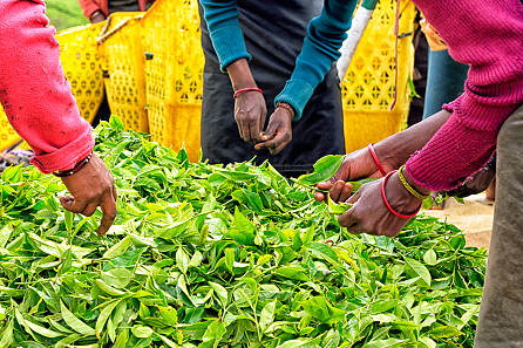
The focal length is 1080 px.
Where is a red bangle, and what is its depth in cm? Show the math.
Pixel: (389, 205)
Opposite edges: (382, 179), (407, 218)
Apparent size = sqrt((407 - 382)**2 + (218 - 179)**2) = 46 px
Real size ~ 7.0 cm
Depth = focal length * real size / apparent size = 1080 * 7.0 / 46 = 164.3 cm
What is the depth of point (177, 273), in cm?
173.1
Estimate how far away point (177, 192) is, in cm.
198.1
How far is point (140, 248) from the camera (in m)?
1.759
